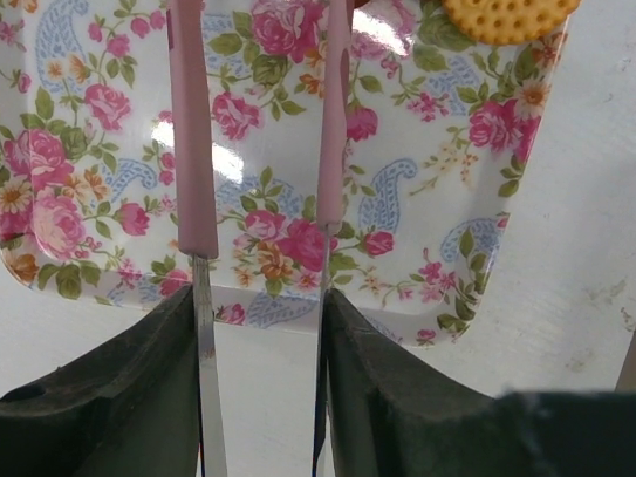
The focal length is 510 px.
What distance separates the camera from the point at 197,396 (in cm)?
12.2

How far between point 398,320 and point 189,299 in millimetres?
134

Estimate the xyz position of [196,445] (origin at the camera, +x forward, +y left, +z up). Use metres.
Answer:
(0.121, 0.030, -0.051)

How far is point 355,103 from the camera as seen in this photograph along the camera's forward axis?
0.203 m

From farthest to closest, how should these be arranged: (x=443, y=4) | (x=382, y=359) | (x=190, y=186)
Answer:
(x=443, y=4) → (x=190, y=186) → (x=382, y=359)

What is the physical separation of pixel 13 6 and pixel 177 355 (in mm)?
168

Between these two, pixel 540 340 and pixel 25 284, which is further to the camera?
pixel 540 340

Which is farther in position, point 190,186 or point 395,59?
point 395,59

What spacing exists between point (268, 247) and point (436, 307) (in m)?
0.082

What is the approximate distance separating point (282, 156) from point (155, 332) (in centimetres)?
12.4

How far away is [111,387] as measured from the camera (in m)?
0.074

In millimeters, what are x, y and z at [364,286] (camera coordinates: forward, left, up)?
(236, -21, -22)

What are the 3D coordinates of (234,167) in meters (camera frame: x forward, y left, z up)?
(0.213, 0.035, 0.030)

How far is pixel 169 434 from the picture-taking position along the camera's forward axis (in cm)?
9.4

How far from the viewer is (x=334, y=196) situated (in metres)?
0.162

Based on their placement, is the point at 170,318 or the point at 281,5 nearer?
the point at 170,318

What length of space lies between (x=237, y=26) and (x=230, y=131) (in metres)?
0.041

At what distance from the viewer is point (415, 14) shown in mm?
191

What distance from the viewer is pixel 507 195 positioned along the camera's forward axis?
20.5 cm

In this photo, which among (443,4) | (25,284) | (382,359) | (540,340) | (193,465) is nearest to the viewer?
(382,359)

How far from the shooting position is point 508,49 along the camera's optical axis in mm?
197

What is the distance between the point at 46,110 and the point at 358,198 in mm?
137

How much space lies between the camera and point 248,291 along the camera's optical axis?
23.6cm
